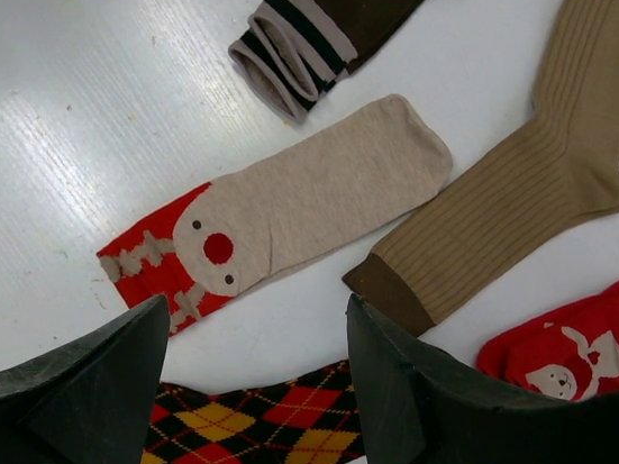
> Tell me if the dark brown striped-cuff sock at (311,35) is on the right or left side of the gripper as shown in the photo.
right
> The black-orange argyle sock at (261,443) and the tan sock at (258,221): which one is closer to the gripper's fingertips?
the tan sock
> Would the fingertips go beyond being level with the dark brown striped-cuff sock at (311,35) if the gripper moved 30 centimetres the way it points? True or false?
true
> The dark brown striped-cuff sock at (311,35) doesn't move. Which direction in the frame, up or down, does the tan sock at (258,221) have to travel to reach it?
up
